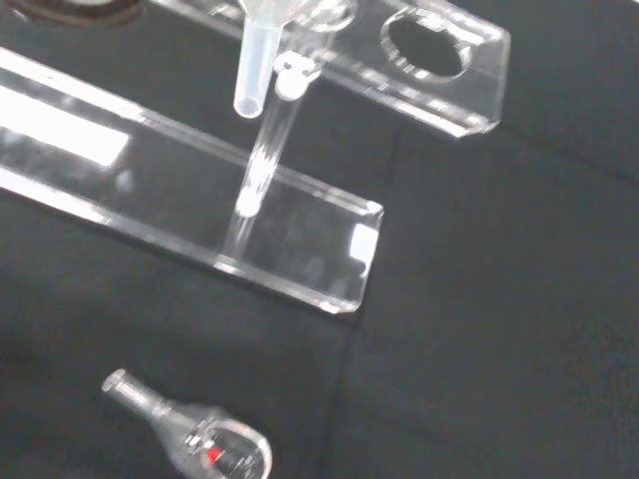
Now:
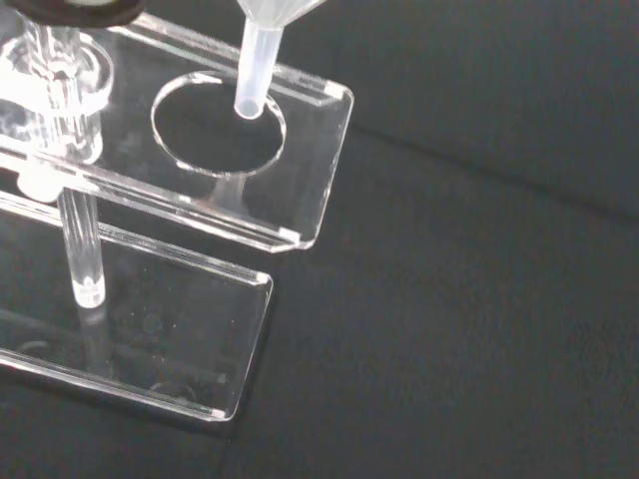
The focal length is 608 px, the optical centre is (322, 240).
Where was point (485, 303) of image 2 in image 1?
[548, 249]
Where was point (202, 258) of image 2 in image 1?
[326, 189]
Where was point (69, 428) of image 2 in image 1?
[234, 304]
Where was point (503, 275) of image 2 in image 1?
[562, 228]
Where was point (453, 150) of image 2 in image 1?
[519, 126]
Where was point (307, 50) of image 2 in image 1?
[396, 35]
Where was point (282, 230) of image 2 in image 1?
[470, 118]
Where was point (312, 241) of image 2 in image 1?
[489, 126]
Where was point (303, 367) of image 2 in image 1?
[406, 281]
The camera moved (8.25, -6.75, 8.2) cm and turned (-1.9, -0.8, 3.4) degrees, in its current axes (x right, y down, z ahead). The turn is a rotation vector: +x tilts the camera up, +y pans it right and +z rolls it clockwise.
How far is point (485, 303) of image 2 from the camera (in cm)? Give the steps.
In image 1: (548, 249)
Lens distortion: small
With the camera's turn undone = (548, 249) rotated by (1.9, 0.8, -3.4) degrees = (557, 215)
Disparity in y = 215 − 303 = -88 px
Pixels from centre = 215 − 240 = -25 px
Depth = (focal length × move down − pixels from centre × move ahead) / disparity = (608 × (-6.75) − (-25) × 8.2) / (-88) = (-4104 − (-205)) / (-88) = -3899 / (-88) = 44.3 cm
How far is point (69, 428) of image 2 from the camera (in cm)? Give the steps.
In image 1: (234, 304)
Lens distortion: small
With the camera's turn undone = (234, 304) rotated by (1.9, 0.8, -3.4) degrees = (246, 288)
Disparity in x = 246 − 69 = 177 px
Pixels from centre = 246 − 322 = -76 px
Depth = (focal length × move right − pixels from centre × move ahead) / disparity = (608 × 8.25 − (-76) × 8.2) / 177 = (5016 − (-623.2)) / 177 = 5639.2 / 177 = 31.9 cm
